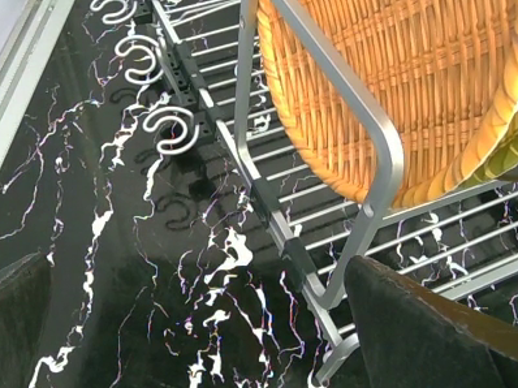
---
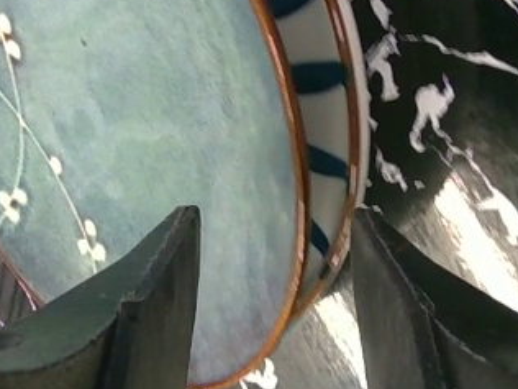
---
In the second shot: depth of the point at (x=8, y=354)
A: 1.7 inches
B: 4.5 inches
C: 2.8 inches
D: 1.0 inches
C

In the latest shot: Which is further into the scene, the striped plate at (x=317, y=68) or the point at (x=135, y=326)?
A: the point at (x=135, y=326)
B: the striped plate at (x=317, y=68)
B

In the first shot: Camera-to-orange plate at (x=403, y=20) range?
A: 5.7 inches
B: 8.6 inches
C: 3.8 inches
B

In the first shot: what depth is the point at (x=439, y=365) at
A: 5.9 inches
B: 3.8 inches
B

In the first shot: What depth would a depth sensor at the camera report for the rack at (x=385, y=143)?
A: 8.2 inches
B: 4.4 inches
A

